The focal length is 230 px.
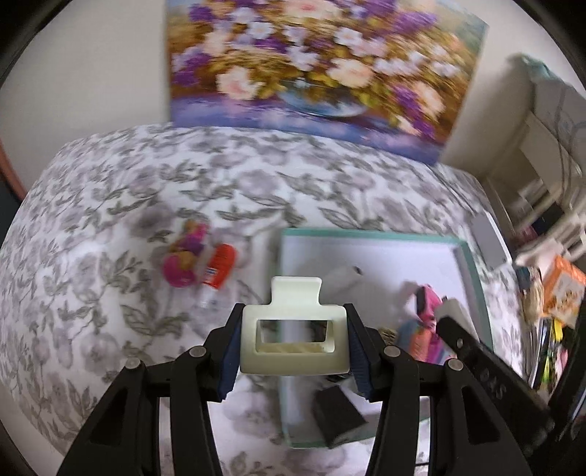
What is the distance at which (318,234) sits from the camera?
0.857 feet

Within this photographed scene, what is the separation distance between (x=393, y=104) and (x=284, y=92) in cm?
20.6

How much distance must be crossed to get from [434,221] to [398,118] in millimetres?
210

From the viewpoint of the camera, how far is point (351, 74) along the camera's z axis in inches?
11.60

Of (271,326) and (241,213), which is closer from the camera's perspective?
(271,326)

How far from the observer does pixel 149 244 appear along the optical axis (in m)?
0.26

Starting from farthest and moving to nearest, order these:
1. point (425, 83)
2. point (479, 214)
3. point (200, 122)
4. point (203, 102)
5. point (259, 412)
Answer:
point (200, 122)
point (203, 102)
point (479, 214)
point (425, 83)
point (259, 412)

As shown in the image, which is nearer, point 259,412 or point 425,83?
point 259,412

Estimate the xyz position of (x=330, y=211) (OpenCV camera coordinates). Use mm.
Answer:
(55, -57, 312)

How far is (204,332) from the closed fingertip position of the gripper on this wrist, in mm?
137

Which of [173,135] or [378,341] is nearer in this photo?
[378,341]

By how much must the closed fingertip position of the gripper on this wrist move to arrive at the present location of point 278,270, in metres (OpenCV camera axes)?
(-0.016, -0.013, 0.130)

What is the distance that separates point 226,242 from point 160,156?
24.2 cm

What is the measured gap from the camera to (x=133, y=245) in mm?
253

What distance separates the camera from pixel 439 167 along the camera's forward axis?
42.1 centimetres

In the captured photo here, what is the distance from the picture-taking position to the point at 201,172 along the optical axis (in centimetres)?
32.4

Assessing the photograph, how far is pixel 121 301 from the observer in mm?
216

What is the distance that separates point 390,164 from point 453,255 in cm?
21.0

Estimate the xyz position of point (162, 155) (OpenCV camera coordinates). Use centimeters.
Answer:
(-24.4, -18.1, 34.3)

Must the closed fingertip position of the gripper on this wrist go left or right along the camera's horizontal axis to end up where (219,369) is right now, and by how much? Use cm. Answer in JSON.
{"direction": "left", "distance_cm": 2.5}

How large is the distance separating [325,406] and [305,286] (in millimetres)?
124

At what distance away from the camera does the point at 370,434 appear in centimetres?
15.8

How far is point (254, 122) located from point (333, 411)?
46.8 centimetres

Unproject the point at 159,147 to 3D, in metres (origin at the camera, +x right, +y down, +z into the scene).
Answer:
(-0.262, -0.205, 0.353)

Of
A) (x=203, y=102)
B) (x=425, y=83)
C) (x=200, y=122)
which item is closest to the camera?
(x=425, y=83)

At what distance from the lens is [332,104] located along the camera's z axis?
13.68 inches

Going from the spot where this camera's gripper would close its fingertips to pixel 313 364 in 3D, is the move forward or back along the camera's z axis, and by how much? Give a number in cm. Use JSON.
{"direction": "back", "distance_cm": 3.9}
